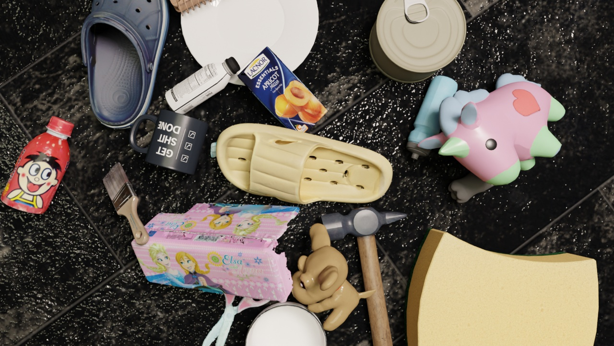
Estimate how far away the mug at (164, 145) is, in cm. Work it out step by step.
Opposite edges: (131, 128), (201, 148)
Real span ≈ 10.5 cm
Span in pixels = √((201 - 131)² + (148 - 128)²) = 73 px
Focal length ≈ 440 px
Depth = focal length × real span / span in pixels = 440 × 10.5 / 73 = 63.3 cm
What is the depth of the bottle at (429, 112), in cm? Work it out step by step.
Opposite edges: (448, 76), (413, 159)
Real span ≈ 13.5 cm
Span in pixels = √((448 - 413)² + (159 - 76)²) = 90 px
Depth = focal length × real span / span in pixels = 440 × 13.5 / 90 = 66.0 cm
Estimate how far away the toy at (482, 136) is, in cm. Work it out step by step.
Opposite edges: (445, 98), (554, 155)
Real span ≈ 17.6 cm
Span in pixels = √((554 - 445)² + (155 - 98)²) = 123 px
Depth = focal length × real span / span in pixels = 440 × 17.6 / 123 = 63.0 cm
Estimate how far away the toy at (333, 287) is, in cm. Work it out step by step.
Opposite edges: (310, 227), (373, 294)
Real span ≈ 12.5 cm
Span in pixels = √((373 - 310)² + (294 - 227)²) = 92 px
Depth = focal length × real span / span in pixels = 440 × 12.5 / 92 = 59.8 cm
